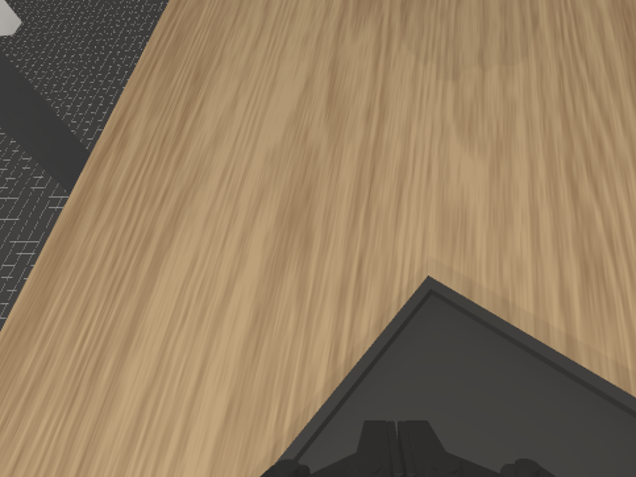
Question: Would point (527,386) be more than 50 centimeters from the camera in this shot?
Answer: no

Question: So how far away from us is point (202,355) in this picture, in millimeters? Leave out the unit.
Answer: 355

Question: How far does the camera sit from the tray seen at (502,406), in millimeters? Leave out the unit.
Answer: 285

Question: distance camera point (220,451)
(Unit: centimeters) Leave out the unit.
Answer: 31.5

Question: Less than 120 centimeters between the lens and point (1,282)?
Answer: no

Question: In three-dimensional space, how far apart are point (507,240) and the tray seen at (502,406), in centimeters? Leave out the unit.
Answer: 11.4

